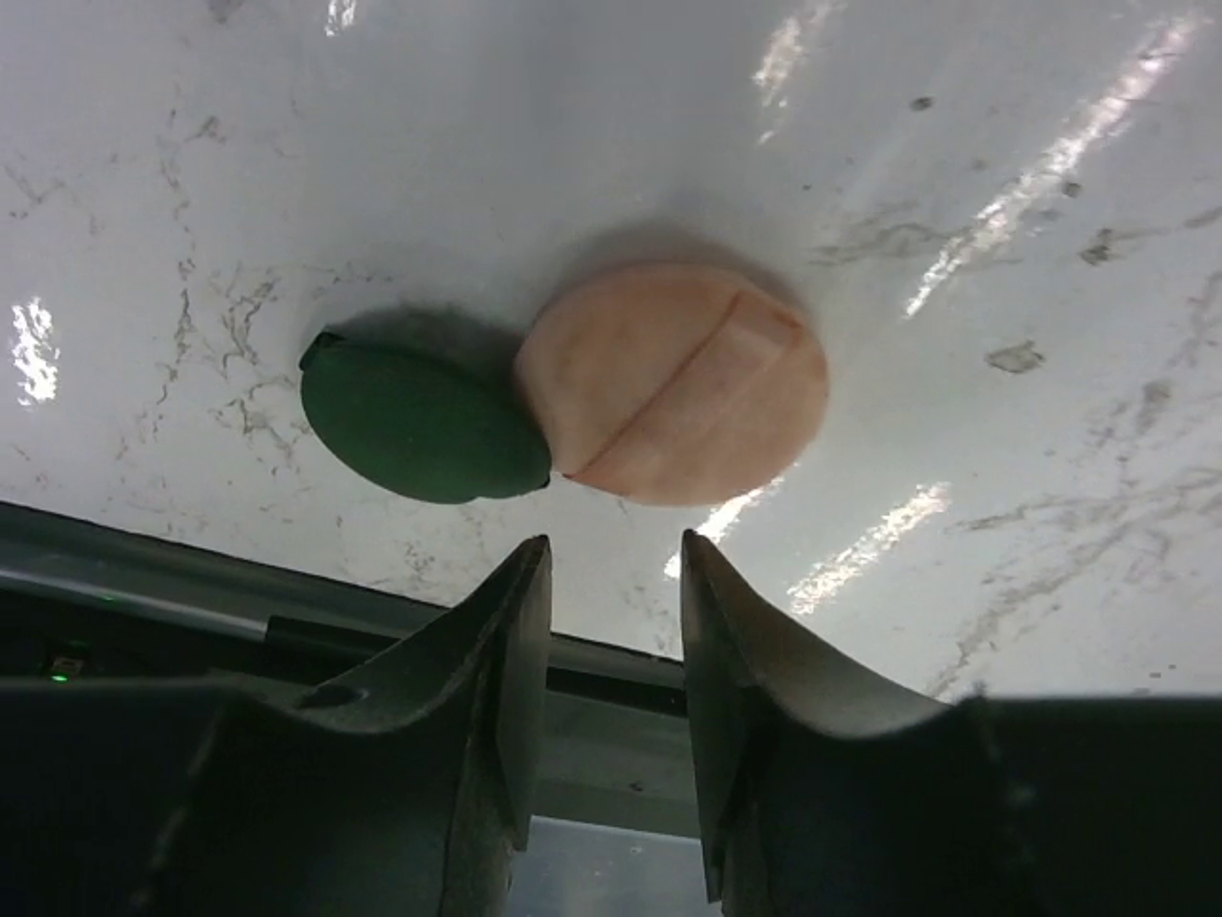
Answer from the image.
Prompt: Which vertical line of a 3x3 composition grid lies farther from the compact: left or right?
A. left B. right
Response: B. right

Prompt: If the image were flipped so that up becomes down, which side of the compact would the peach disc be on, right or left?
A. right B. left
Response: A. right

